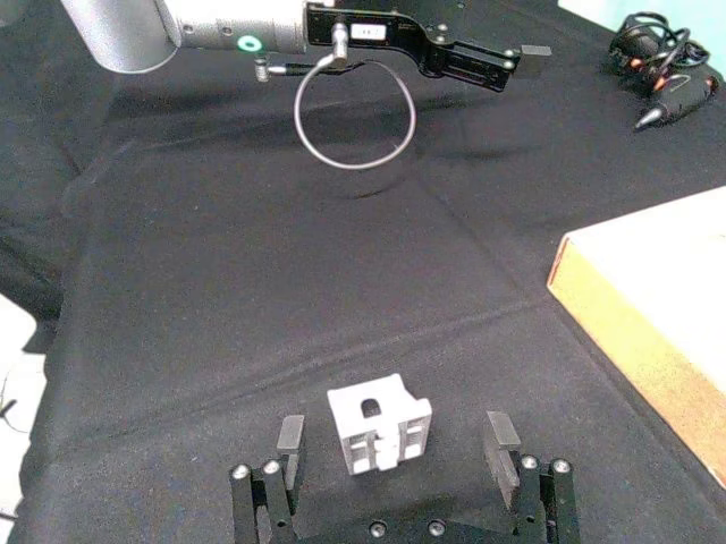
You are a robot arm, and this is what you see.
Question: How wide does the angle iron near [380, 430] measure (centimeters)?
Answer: The angle iron near [380, 430] has a width of 3.6 centimetres.

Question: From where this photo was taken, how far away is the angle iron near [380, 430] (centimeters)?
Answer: The camera is separated from the angle iron near [380, 430] by 16.7 centimetres.

